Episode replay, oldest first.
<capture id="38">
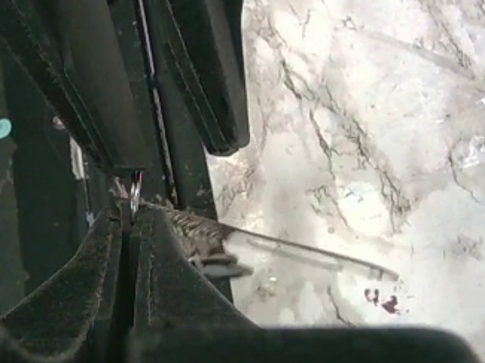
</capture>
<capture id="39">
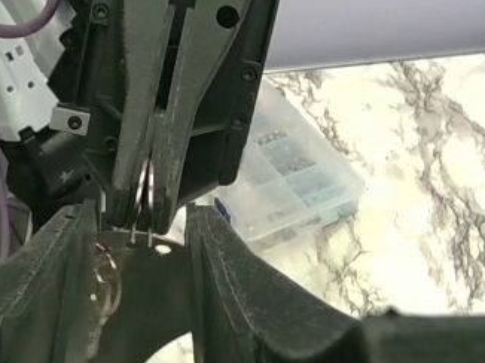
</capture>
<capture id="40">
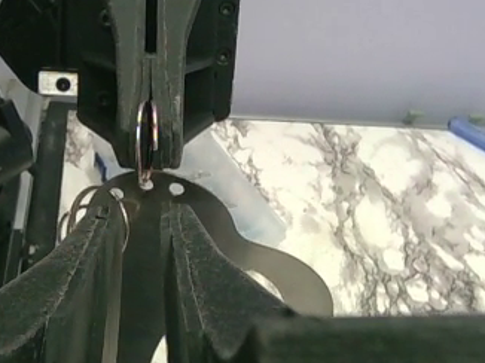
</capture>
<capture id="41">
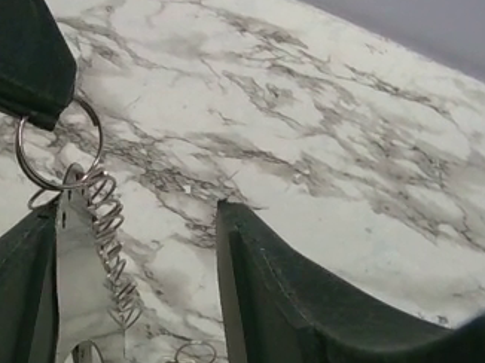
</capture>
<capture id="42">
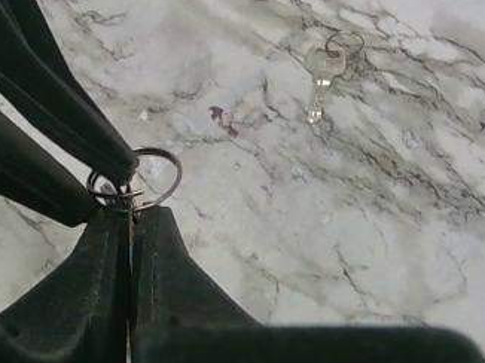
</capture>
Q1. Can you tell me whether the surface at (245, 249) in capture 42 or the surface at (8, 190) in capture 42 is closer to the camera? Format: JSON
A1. {"result": "surface at (8, 190) in capture 42"}

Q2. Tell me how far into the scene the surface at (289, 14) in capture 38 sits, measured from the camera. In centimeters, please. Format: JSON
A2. {"result_cm": 40.2}

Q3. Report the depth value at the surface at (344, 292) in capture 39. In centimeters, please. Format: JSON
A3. {"result_cm": 54.9}

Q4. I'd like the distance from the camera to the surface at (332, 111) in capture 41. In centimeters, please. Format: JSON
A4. {"result_cm": 51.8}

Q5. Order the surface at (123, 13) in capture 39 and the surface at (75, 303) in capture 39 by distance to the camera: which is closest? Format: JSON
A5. {"result": "surface at (75, 303) in capture 39"}

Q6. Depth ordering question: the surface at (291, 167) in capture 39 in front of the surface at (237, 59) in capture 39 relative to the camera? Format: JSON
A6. {"result": false}

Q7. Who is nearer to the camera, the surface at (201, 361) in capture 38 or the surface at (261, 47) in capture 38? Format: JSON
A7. {"result": "surface at (201, 361) in capture 38"}

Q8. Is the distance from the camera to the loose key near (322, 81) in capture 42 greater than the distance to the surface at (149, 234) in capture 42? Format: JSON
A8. {"result": true}

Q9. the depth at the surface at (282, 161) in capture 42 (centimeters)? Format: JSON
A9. {"result_cm": 35.6}

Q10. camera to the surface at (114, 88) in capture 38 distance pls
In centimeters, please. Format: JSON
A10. {"result_cm": 12.7}

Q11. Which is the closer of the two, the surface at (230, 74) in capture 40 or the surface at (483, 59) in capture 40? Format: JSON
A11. {"result": "surface at (230, 74) in capture 40"}

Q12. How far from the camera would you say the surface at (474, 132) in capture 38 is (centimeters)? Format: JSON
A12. {"result_cm": 36.0}

